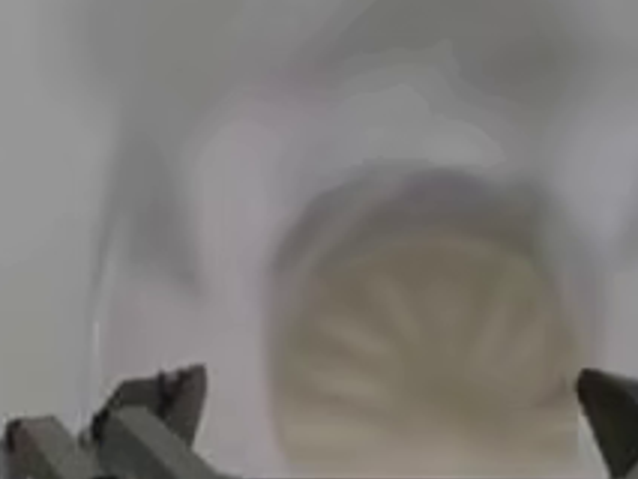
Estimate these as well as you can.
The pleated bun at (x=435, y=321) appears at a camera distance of 0.26 meters.
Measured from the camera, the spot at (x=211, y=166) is 0.24 meters away.
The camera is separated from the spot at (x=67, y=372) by 0.27 meters.
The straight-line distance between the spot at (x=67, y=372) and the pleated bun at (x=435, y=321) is 0.10 meters.
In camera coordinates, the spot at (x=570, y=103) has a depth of 0.25 meters.
